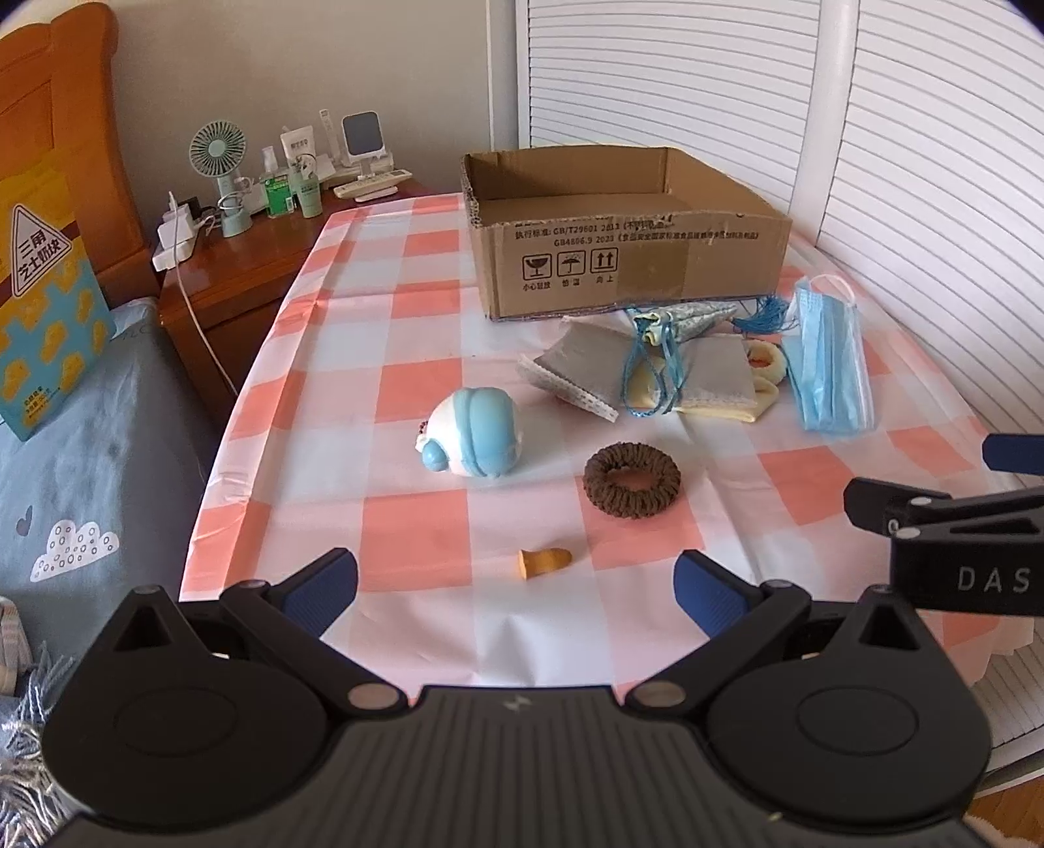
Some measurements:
Which half of the photo could be discarded by mistake without losing the blue face mask, left or right?
A: left
B: right
A
Which half of the photo would a careless crop have to discard to lose the blue face mask, right or left?
A: right
B: left
A
